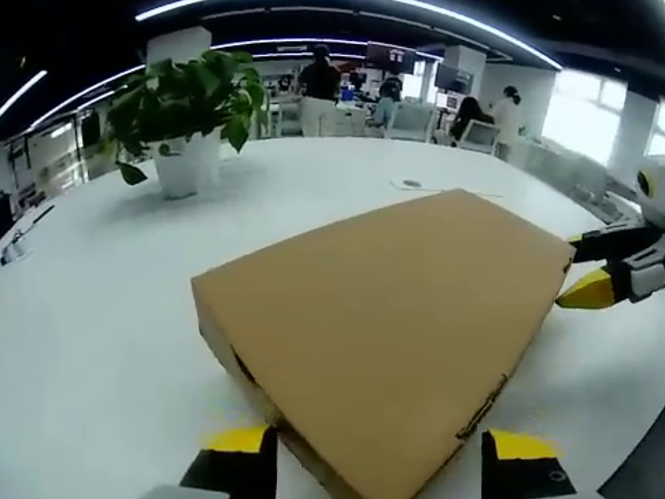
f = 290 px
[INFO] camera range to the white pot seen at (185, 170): 501 mm.
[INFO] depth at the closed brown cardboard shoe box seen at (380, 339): 128 mm.
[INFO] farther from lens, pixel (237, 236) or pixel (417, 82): Pixel (417, 82).
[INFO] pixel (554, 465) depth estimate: 52 mm.
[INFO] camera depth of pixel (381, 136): 2692 mm.
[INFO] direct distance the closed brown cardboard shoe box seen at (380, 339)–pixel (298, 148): 824 mm.
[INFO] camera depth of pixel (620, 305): 276 mm.
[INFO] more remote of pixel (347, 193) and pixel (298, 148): Pixel (298, 148).
